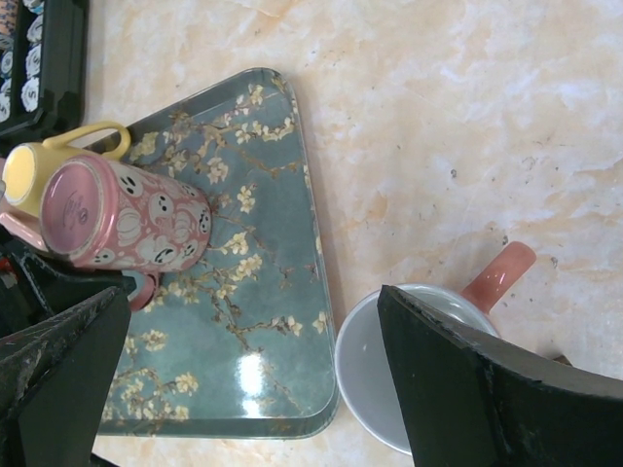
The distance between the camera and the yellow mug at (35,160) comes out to three hundred sixty-three millimetres.
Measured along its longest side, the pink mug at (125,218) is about one hundred thirty-seven millimetres.
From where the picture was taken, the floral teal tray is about three hundred sixty-eight millimetres away.
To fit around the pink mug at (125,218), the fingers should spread seventy-nine millimetres.
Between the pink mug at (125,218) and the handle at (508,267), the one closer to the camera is the handle.
